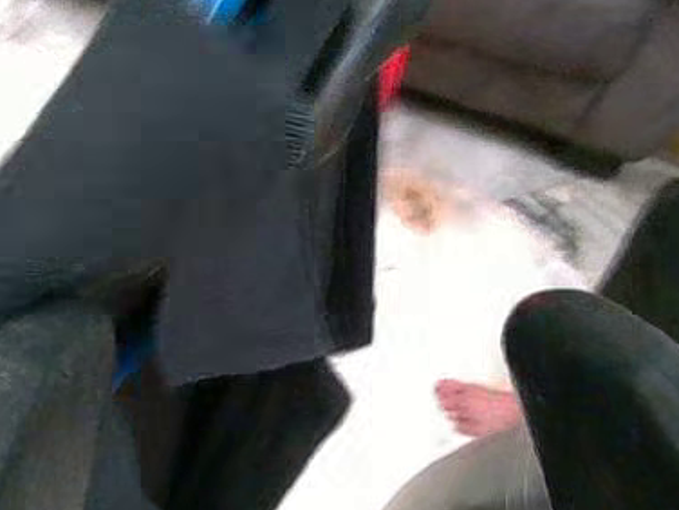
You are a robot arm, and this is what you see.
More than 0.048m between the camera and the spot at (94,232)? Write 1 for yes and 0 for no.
1

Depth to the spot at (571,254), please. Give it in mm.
~1322mm

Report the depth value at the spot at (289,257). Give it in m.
~0.146m

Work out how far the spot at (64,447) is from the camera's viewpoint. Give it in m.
~0.073m

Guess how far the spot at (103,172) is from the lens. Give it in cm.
~9.5cm

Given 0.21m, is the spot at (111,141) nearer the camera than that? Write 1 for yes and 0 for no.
1

